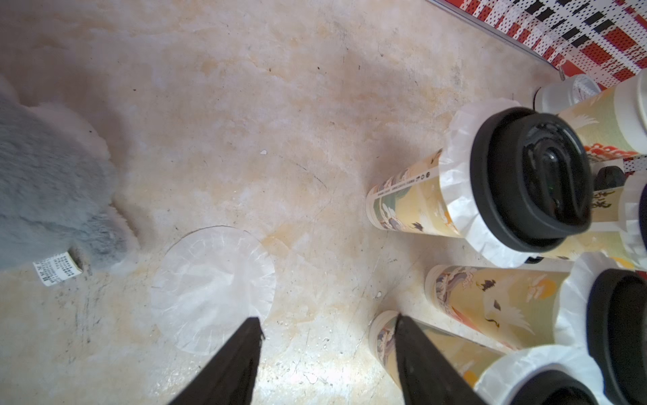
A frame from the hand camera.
L/R offset to the round black plastic lid at 551,388 from the tips?
Answer: Roughly 12.5 cm right for the round black plastic lid at 551,388.
What lateral correction lines the TCP up with the grey plush toy?
Answer: Close to 19.4 cm left.
For this image, determine the depth of the round black plastic lid at 551,388.
Answer: Roughly 12.6 cm from the viewpoint.
What vertical jog, in the gripper's own frame, puts the fingertips in line with the grey plush toy?
Answer: Around 0.4 cm up, I think.
